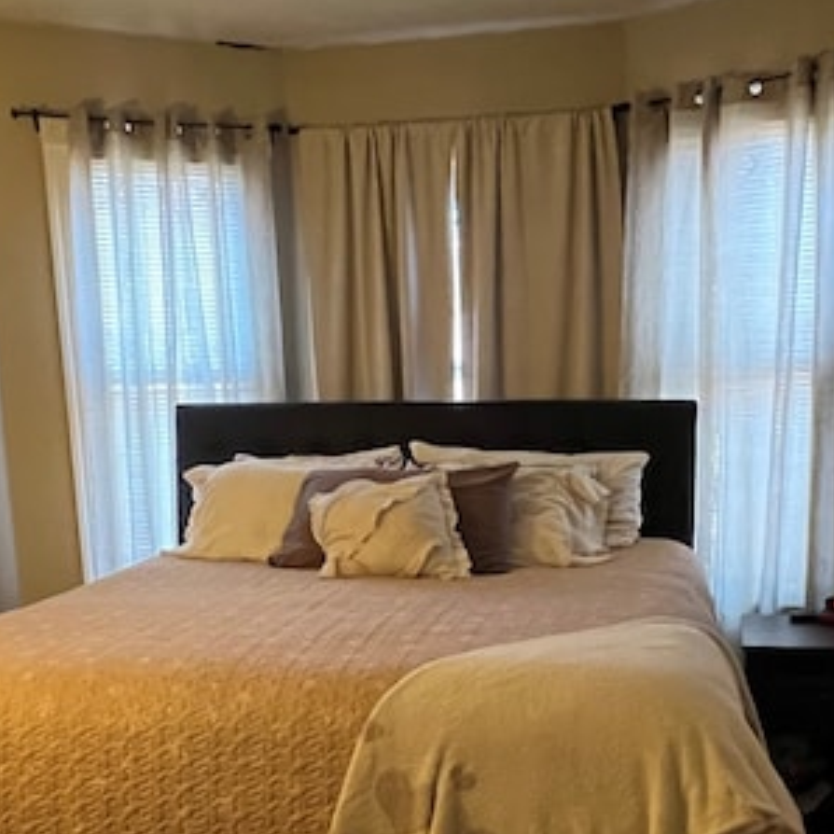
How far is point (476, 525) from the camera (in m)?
3.09
